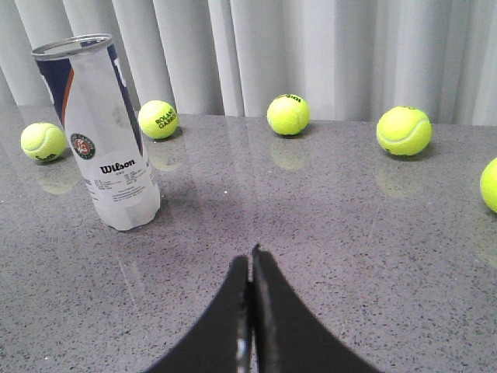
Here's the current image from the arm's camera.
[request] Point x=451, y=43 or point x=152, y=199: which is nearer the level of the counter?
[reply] Point x=152, y=199
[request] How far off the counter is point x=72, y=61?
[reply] 198 millimeters
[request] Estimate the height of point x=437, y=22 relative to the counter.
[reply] 154 millimeters
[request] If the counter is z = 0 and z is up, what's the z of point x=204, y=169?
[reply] 0 millimeters
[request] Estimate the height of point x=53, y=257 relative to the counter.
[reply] 0 millimeters
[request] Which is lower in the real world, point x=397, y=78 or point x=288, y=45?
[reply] Point x=397, y=78
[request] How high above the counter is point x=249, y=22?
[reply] 173 millimeters
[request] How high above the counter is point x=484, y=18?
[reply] 155 millimeters
